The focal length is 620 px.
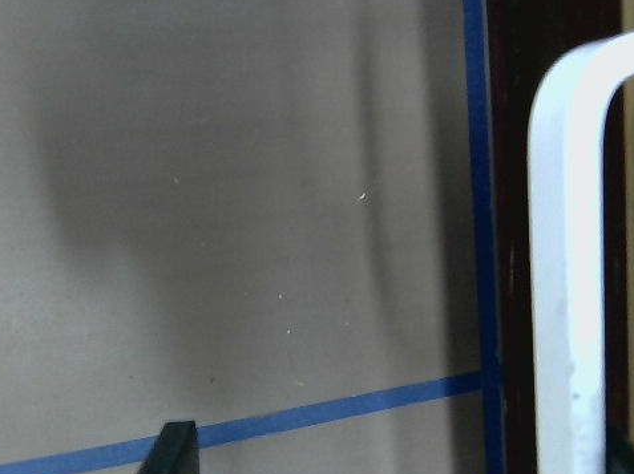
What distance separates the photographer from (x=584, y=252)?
0.13m

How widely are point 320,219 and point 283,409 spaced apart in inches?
3.38

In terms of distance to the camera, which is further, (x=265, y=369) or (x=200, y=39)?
(x=265, y=369)

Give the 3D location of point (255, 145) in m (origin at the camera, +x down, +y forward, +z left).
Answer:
(-0.038, 0.257, 0.025)

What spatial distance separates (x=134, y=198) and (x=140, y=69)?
0.05 meters

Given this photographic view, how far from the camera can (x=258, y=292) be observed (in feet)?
0.87

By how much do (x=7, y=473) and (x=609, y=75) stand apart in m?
0.25

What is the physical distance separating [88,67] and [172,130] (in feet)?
0.13

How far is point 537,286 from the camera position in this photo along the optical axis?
0.456 ft

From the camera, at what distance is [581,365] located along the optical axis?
0.13 meters

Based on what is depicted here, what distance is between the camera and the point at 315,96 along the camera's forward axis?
26.2 centimetres

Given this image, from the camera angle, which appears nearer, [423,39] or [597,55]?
[597,55]

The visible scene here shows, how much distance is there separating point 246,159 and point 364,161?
5.2 centimetres

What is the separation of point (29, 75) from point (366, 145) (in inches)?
5.36

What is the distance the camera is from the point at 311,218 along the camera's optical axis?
267mm

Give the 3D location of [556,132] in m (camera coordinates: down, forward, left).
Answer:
(-0.023, 0.133, -0.052)

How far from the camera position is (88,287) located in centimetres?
24.5

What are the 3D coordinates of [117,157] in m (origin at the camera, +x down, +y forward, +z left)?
(-0.031, 0.243, 0.078)

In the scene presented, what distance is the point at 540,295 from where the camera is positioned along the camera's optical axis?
0.14 metres

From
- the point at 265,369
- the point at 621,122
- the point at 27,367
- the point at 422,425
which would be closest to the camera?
the point at 621,122

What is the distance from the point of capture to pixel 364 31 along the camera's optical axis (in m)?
0.27

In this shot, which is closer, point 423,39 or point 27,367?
point 27,367

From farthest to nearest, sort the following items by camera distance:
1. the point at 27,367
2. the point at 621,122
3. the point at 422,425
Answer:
the point at 422,425, the point at 27,367, the point at 621,122
